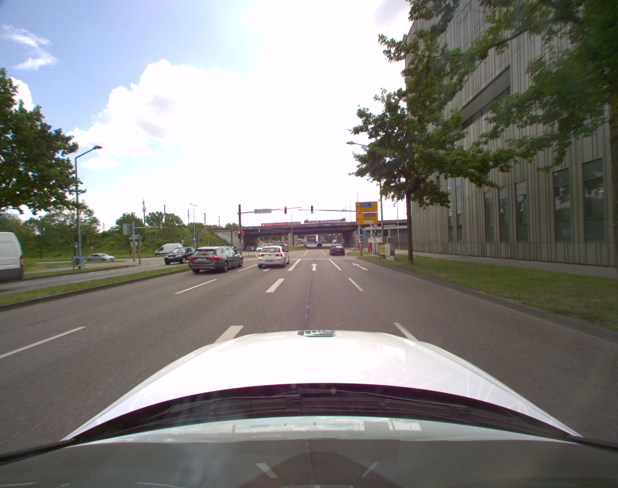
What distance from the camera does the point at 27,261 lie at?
10.6 m

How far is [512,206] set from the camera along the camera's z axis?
582 inches

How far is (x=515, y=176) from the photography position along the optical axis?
1446 cm

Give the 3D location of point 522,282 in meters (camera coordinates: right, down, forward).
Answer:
(6.83, 1.27, 7.54)

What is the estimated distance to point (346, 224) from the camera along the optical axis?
217 ft

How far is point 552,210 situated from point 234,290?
16.4 meters

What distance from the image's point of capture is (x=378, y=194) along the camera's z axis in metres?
17.4

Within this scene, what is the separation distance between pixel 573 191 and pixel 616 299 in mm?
10190

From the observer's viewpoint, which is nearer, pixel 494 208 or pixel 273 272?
pixel 273 272

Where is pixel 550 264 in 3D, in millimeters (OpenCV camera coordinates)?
(11867, 1077, 11559)

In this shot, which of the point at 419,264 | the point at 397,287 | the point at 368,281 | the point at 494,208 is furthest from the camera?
the point at 494,208

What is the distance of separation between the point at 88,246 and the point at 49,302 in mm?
86801

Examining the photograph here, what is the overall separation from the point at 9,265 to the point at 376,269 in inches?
671

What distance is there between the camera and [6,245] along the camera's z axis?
996 cm

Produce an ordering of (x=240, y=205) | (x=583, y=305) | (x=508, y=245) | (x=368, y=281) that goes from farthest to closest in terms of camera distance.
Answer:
(x=240, y=205), (x=508, y=245), (x=368, y=281), (x=583, y=305)

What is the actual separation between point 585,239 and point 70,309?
19526 millimetres

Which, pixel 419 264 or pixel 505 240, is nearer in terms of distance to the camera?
pixel 419 264

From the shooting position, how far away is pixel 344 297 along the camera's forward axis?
660cm

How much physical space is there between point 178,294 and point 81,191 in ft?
59.9

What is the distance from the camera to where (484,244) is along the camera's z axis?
1739 cm

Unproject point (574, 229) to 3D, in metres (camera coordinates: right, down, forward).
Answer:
(12.76, -0.65, 11.32)

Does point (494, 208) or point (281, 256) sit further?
point (494, 208)

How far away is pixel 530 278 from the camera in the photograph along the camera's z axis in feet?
26.3
